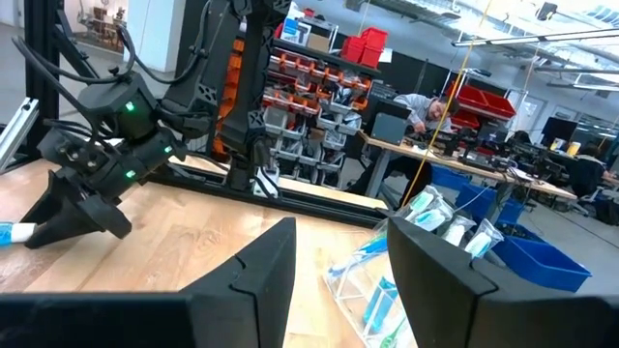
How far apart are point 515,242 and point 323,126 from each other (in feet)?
6.539

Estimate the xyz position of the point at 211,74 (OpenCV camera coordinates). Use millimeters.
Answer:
(-147, -149, 458)

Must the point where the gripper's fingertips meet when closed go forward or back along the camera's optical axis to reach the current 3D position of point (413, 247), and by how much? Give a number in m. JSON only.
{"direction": "back", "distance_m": 0.026}

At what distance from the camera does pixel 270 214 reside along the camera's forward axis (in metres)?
0.619

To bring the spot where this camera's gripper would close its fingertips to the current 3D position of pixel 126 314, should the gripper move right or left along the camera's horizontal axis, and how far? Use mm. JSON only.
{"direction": "left", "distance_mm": 31}

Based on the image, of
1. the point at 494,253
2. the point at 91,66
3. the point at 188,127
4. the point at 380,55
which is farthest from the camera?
the point at 494,253

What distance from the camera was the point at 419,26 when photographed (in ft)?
14.952

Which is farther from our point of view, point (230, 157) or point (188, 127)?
point (230, 157)

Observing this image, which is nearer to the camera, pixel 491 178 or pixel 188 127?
pixel 188 127

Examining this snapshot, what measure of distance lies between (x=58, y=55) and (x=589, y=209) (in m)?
6.479

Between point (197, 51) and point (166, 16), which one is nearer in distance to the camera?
point (197, 51)

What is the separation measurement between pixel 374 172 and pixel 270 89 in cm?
105.5

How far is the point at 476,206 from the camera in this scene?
9.902 feet

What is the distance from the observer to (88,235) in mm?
418

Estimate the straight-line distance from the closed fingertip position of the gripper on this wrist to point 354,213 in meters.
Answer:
0.602

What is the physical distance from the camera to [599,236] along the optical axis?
4.088 meters

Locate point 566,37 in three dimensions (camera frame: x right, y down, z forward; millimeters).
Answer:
(3371, -1832, 4076)

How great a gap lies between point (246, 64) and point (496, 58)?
5.218 metres

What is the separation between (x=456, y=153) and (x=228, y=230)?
8.055ft

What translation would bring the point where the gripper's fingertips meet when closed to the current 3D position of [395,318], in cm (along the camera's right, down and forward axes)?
(9.3, 15.8, 27.5)

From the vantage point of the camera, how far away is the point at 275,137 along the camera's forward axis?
7.418ft

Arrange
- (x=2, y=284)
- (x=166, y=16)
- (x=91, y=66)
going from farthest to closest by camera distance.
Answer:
1. (x=166, y=16)
2. (x=91, y=66)
3. (x=2, y=284)

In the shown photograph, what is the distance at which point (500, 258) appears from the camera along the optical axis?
2.721 metres

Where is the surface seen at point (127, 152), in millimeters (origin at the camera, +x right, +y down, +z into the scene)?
(-236, -30, 398)

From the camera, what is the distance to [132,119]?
0.381 m

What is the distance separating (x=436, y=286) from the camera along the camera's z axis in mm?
72

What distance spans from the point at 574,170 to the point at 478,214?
1047mm
